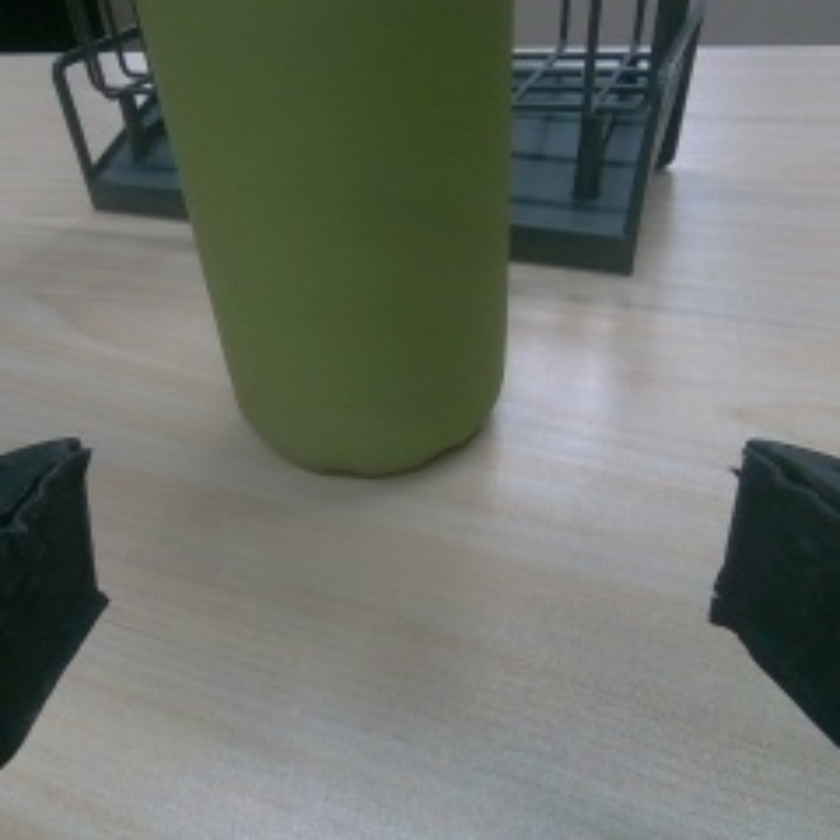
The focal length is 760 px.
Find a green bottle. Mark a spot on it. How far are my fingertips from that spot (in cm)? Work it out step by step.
Where the fingertips would meet: at (394, 479), depth ≈ 11.2 cm
Green bottle: at (348, 225), depth ≈ 14.6 cm
Ahead = object depth − fingertip depth = 14.6 − 11.2 = 3.4 cm
Right of the fingertips ≈ -0.6 cm
Down from the fingertips ≈ -4.6 cm
Straight-line distance = √(ahead² + right² + down²) = √(3.4² + (-0.6)² + (-4.6)²) = 5.8 cm
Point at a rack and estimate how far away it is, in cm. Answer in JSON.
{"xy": [593, 159], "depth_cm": 24.0}
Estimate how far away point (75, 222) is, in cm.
32.9
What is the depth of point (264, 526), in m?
0.18
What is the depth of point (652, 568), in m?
0.16
